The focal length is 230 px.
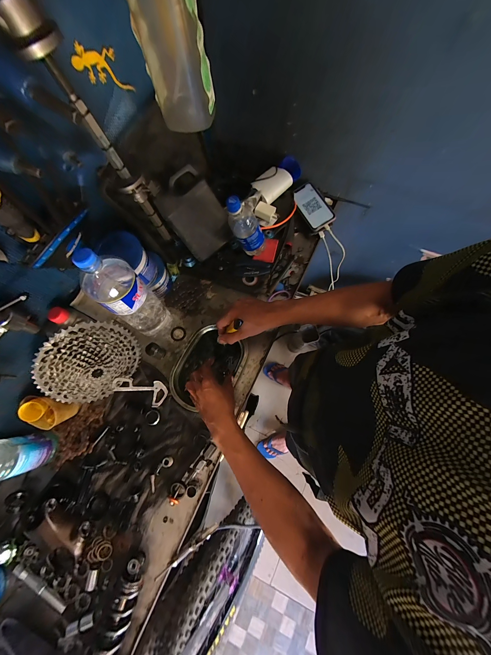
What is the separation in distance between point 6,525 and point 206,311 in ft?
2.05

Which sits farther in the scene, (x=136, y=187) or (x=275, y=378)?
(x=275, y=378)

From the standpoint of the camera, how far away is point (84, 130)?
35.6 cm

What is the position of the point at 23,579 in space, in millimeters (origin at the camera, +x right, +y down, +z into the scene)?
(-436, 493, 454)

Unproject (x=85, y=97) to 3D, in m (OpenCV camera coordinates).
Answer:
(-0.260, -0.373, 0.375)

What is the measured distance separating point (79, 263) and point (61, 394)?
0.32m

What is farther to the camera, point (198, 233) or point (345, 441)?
point (198, 233)

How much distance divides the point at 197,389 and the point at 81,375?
0.24m

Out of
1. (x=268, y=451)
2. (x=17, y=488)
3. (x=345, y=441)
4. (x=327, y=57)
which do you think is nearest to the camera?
(x=345, y=441)

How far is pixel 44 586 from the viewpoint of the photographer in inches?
17.91

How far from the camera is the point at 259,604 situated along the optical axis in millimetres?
1081

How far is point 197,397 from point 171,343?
20.4 cm

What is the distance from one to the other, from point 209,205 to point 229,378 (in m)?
0.42

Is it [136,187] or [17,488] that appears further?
[17,488]

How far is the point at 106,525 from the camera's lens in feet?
1.60

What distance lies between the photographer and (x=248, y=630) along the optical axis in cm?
106.1

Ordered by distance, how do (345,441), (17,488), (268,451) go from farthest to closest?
(268,451) > (17,488) > (345,441)

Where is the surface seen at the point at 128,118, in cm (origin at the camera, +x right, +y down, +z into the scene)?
(-22.7, -40.4, 45.0)

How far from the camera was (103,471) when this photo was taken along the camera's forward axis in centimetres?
52.5

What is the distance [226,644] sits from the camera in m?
1.05

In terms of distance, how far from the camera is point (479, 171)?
25.03 inches

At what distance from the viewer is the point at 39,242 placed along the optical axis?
35.9 cm

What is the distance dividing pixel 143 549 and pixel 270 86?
109.4cm
